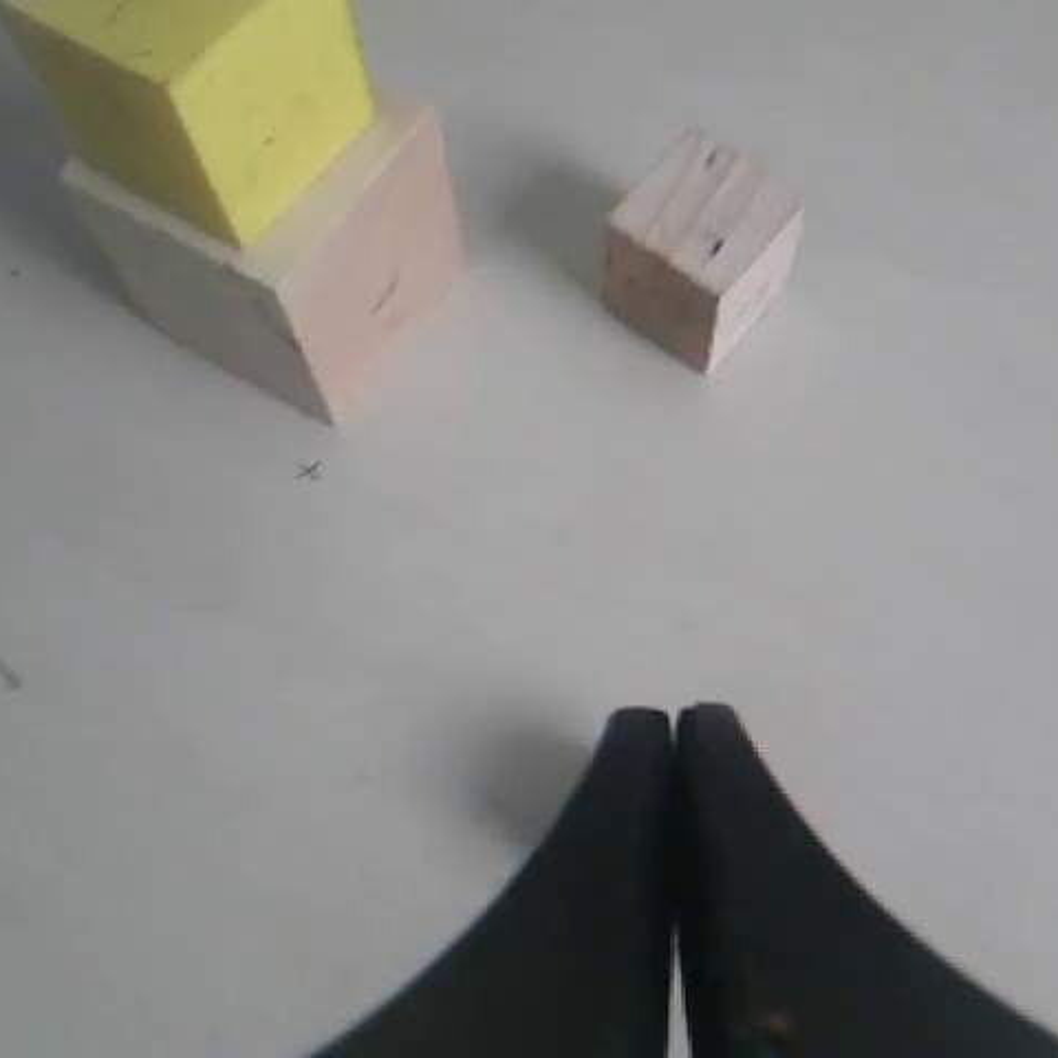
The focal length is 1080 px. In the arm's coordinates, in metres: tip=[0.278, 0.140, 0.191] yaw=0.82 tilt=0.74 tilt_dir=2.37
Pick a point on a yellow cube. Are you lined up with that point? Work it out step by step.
Yellow cube: at (210, 104)
Spot straight below the gripper: (633, 872)
Offset right in the image ≈ -0.109 m
Offset up in the image ≈ 0.173 m
Image right, in the arm's axes = (cos(yaw), sin(yaw)) = (cos(0.82), sin(0.82)) = (0.682, 0.731)
Image up, in the arm's axes = (-sin(yaw), cos(yaw)) = (-0.731, 0.682)
Move = offset right × image right + offset up × image up = -0.109 × (0.682, 0.731) + 0.173 × (-0.731, 0.682) = (-0.201, 0.038) m
Target = tip + move = (0.278, 0.140) + (-0.201, 0.038) = (0.077, 0.178) m
Length of the move = √((-0.201)² + 0.038²) = 0.205 m
Lined up (within 0.02 m)? 0.205 ≥ 0.02, so no
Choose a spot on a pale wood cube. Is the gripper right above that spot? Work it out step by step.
Pale wood cube: at (704, 236)
Spot straight below the gripper: (633, 872)
Offset right in the image ≈ 0.019 m
Offset up in the image ≈ 0.194 m
Image right, in the arm's axes = (cos(yaw), sin(yaw)) = (cos(0.82), sin(0.82)) = (0.682, 0.731)
Image up, in the arm's axes = (-sin(yaw), cos(yaw)) = (-0.731, 0.682)
Move = offset right × image right + offset up × image up = 0.019 × (0.682, 0.731) + 0.194 × (-0.731, 0.682) = (-0.129, 0.146) m
Target = tip + move = (0.278, 0.140) + (-0.129, 0.146) = (0.149, 0.286) m
Length of the move = √((-0.129)² + 0.146²) = 0.195 m
Lined up (within 0.02 m)? 0.195 ≥ 0.02, so no
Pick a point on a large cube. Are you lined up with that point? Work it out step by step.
Large cube: at (303, 309)
Spot straight below the gripper: (633, 872)
Offset right in the image ≈ -0.100 m
Offset up in the image ≈ 0.153 m
Image right, in the arm's axes = (cos(yaw), sin(yaw)) = (cos(0.82), sin(0.82)) = (0.682, 0.731)
Image up, in the arm's axes = (-sin(yaw), cos(yaw)) = (-0.731, 0.682)
Move = offset right × image right + offset up × image up = -0.100 × (0.682, 0.731) + 0.153 × (-0.731, 0.682) = (-0.180, 0.031) m
Target = tip + move = (0.278, 0.140) + (-0.180, 0.031) = (0.098, 0.171) m
Length of the move = √((-0.180)² + 0.031²) = 0.183 m
Lined up (within 0.02 m)? 0.183 ≥ 0.02, so no
